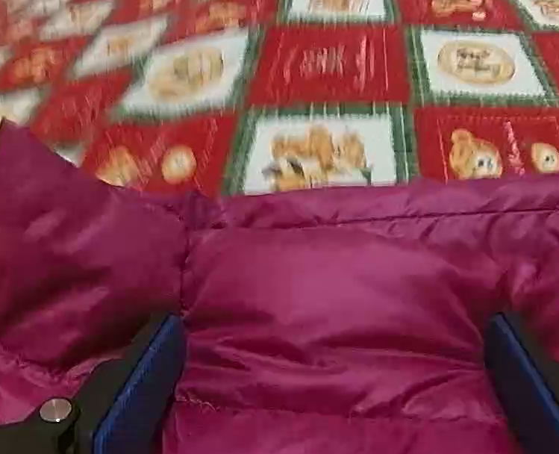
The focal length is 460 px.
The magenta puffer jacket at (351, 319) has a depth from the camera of 133 mm.
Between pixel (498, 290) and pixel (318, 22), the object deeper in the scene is pixel (318, 22).
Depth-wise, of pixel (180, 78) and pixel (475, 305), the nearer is pixel (475, 305).
